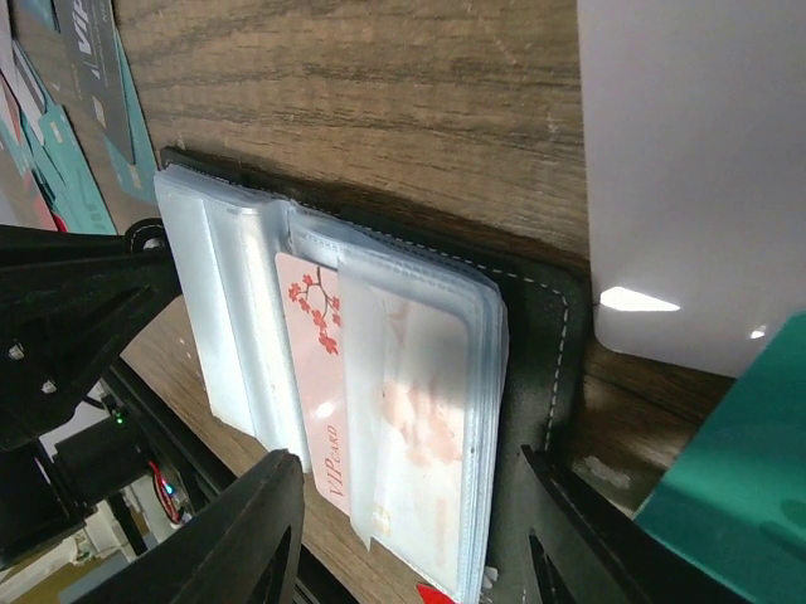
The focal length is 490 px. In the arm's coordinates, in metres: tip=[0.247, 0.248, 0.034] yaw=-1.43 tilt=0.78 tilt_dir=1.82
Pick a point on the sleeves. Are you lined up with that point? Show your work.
Sleeves: at (430, 417)
Spot straight below the gripper: (443, 450)
Gap right in the picture ≈ -0.003 m
Gap up in the picture ≈ 0.007 m
Picture right, in the arm's axes = (cos(yaw), sin(yaw)) = (cos(-1.43), sin(-1.43)) = (0.140, -0.990)
Picture up, in the arm's axes = (-sin(yaw), cos(yaw)) = (0.990, 0.140)
Move = gap right · picture right + gap up · picture up = -0.003 · (0.140, -0.990) + 0.007 · (0.990, 0.140) = (0.007, 0.004) m
New position = tip + move = (0.247, 0.248) + (0.007, 0.004) = (0.254, 0.252) m
Distance to move = √(0.007² + 0.004²) = 0.008 m
Lined up (within 0.02 m)? 0.008 < 0.02, so yes
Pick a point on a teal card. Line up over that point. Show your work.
Teal card: at (743, 505)
Spot straight below the gripper: (443, 450)
Gap right in the picture ≈ 0.048 m
Gap up in the picture ≈ 0.014 m (measured parallel to the ground, though from here the point appears below the landing spot)
Picture right, in the arm's axes = (cos(yaw), sin(yaw)) = (cos(-1.43), sin(-1.43)) = (0.140, -0.990)
Picture up, in the arm's axes = (-sin(yaw), cos(yaw)) = (0.990, 0.140)
Move = gap right · picture right + gap up · picture up = 0.048 · (0.140, -0.990) + 0.014 · (0.990, 0.140) = (0.021, -0.046) m
New position = tip + move = (0.247, 0.248) + (0.021, -0.046) = (0.268, 0.202) m
Distance to move = √(0.021² + (-0.046)²) = 0.051 m
Lined up already (within 0.02 m)? 0.051 ≥ 0.02, so no
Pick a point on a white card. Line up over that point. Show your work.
White card: at (692, 165)
Spot straight below the gripper: (443, 450)
Gap right in the picture ≈ 0.028 m
Gap up in the picture ≈ 0.062 m
Picture right, in the arm's axes = (cos(yaw), sin(yaw)) = (cos(-1.43), sin(-1.43)) = (0.140, -0.990)
Picture up, in the arm's axes = (-sin(yaw), cos(yaw)) = (0.990, 0.140)
Move = gap right · picture right + gap up · picture up = 0.028 · (0.140, -0.990) + 0.062 · (0.990, 0.140) = (0.065, -0.019) m
New position = tip + move = (0.247, 0.248) + (0.065, -0.019) = (0.312, 0.229) m
Distance to move = √(0.065² + (-0.019)²) = 0.068 m
Lined up already (within 0.02 m)? 0.068 ≥ 0.02, so no
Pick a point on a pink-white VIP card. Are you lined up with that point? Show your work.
Pink-white VIP card: at (307, 365)
Spot straight below the gripper: (443, 450)
Gap right in the picture ≈ -0.045 m
Gap up in the picture ≈ -0.001 m
Picture right, in the arm's axes = (cos(yaw), sin(yaw)) = (cos(-1.43), sin(-1.43)) = (0.140, -0.990)
Picture up, in the arm's axes = (-sin(yaw), cos(yaw)) = (0.990, 0.140)
Move = gap right · picture right + gap up · picture up = -0.045 · (0.140, -0.990) + (-0.001) · (0.990, 0.140) = (-0.007, 0.044) m
New position = tip + move = (0.247, 0.248) + (-0.007, 0.044) = (0.240, 0.292) m
Distance to move = √((-0.007)² + 0.044²) = 0.045 m
Lined up (within 0.02 m)? 0.045 ≥ 0.02, so no
